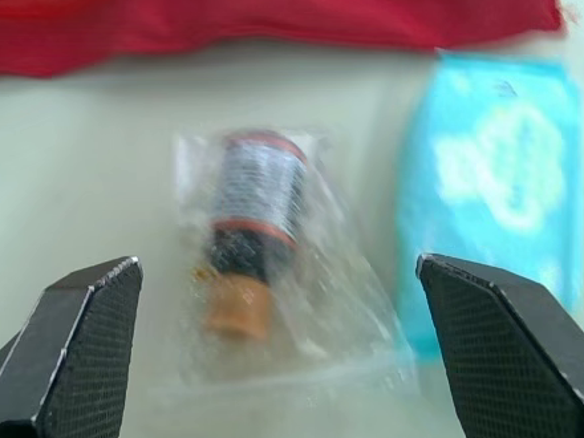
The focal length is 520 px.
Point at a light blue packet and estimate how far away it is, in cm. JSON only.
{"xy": [494, 179], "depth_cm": 15.8}
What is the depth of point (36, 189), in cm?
20.6
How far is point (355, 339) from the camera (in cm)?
15.9
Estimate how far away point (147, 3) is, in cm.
22.3
